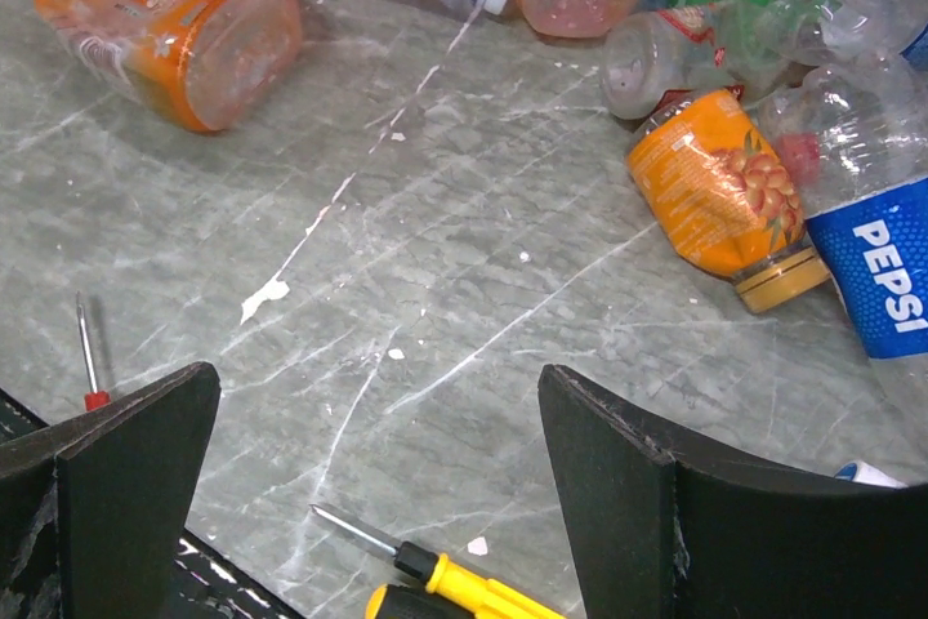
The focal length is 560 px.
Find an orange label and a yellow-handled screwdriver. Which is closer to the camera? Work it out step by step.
Orange label: pixel (709, 174), depth ≈ 28.2 cm
Yellow-handled screwdriver: pixel (478, 593), depth ≈ 25.4 cm
Depths: 25.4 < 28.2
Closer: yellow-handled screwdriver
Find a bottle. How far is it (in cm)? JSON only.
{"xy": [190, 54], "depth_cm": 30.0}
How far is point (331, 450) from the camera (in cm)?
29.3
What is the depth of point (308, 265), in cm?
32.8
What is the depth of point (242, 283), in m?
0.325
